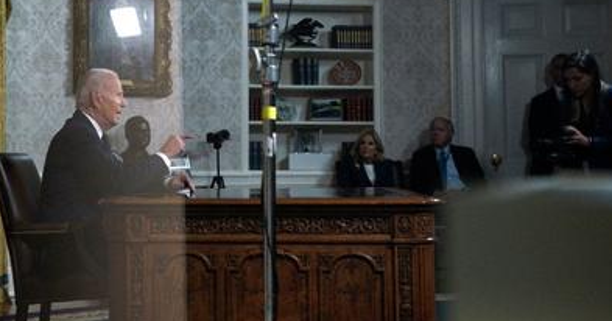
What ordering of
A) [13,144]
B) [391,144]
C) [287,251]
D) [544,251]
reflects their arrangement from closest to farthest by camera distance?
[544,251] → [287,251] → [13,144] → [391,144]

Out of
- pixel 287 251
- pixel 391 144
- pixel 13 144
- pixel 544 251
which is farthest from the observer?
pixel 391 144

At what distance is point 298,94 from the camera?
655cm

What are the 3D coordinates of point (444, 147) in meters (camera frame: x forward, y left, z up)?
(6.35, -1.02, 0.10)

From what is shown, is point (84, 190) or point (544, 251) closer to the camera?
point (544, 251)

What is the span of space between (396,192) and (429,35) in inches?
152

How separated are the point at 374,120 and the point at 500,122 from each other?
1053 mm

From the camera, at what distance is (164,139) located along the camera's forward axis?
6.05m

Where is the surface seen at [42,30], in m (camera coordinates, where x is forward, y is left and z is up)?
(5.68, 1.81, 0.89)

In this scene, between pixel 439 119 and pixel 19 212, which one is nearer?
pixel 19 212

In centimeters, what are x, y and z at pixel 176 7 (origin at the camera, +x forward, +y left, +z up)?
(621, 96, 114)

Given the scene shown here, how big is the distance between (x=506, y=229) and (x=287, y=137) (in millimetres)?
6107

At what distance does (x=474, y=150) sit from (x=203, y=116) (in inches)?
81.3

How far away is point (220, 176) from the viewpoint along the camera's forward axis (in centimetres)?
609

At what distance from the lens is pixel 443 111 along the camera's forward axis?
263 inches

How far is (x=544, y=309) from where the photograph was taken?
0.45 meters

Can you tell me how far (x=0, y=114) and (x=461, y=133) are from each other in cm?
341

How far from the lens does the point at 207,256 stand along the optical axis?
2.75 meters

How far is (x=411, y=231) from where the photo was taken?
2.72 meters

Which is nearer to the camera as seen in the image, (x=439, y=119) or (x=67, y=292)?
(x=67, y=292)

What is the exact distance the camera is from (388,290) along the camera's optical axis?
2.72m

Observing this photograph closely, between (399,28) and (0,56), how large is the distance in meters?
3.00

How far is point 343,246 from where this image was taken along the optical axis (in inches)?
108
